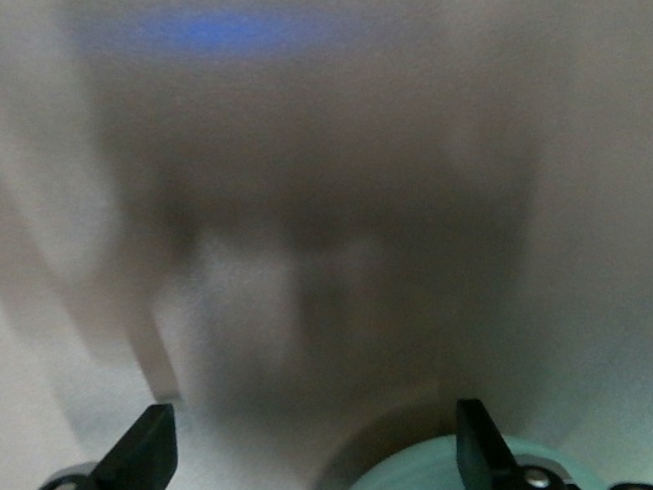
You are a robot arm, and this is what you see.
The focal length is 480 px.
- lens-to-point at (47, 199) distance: 11.6 centimetres
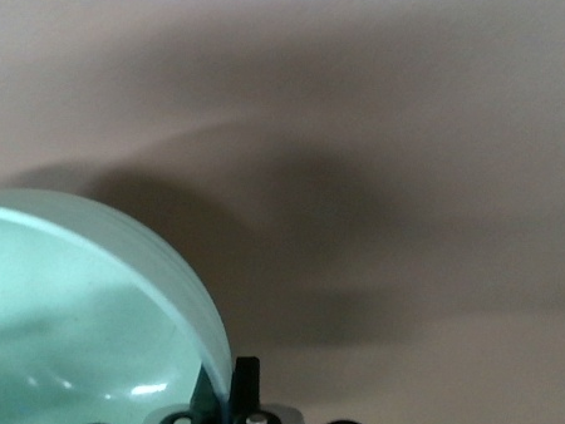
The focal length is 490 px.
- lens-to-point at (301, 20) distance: 14.8 centimetres
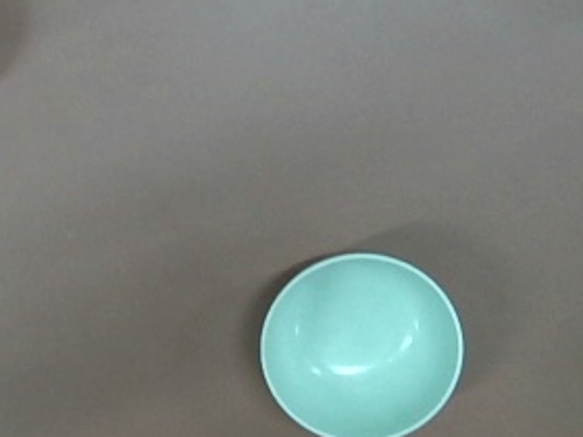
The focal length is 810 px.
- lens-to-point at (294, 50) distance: 56.2 centimetres
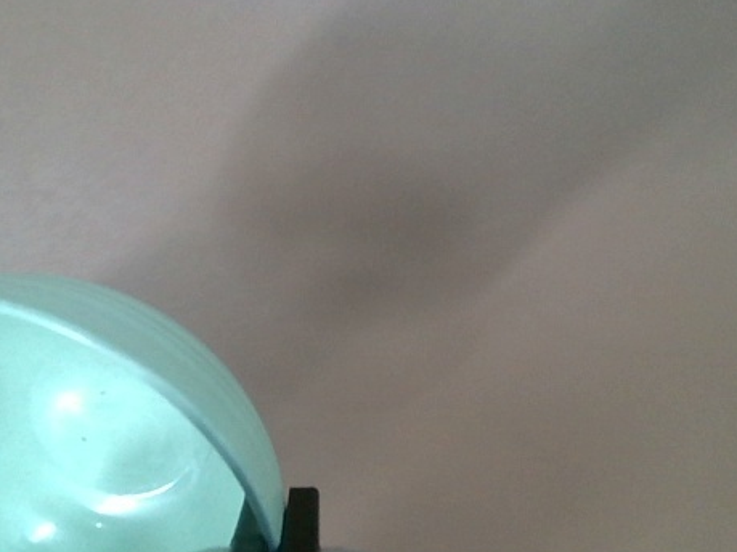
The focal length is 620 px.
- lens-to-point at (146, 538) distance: 18.1 centimetres
